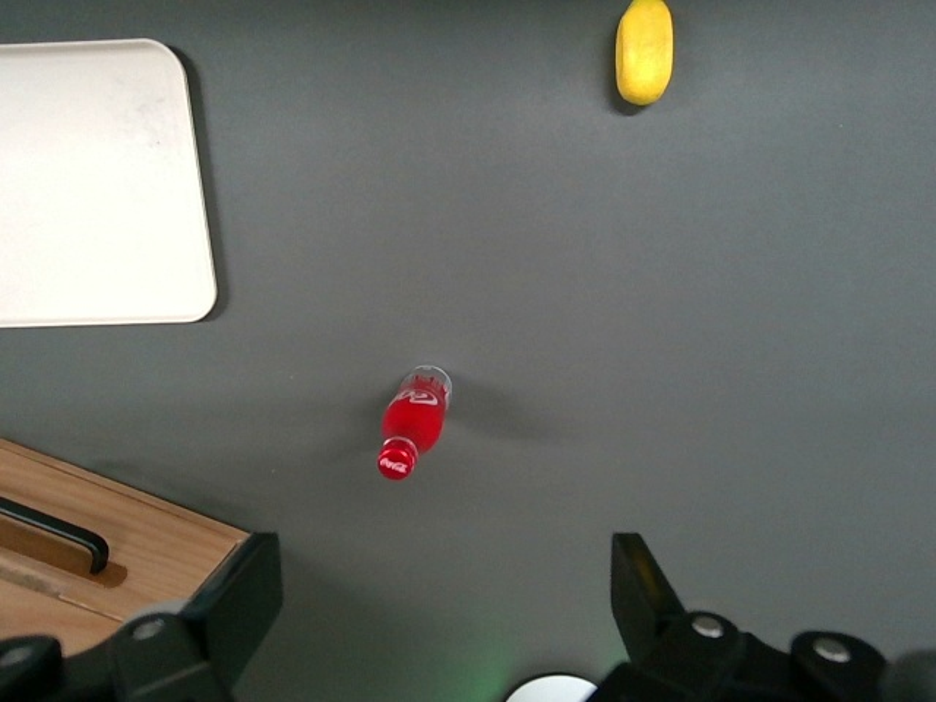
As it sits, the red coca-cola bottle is 182mm tall.
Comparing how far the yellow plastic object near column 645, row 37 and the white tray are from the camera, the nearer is the yellow plastic object.
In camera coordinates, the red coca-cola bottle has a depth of 468mm.
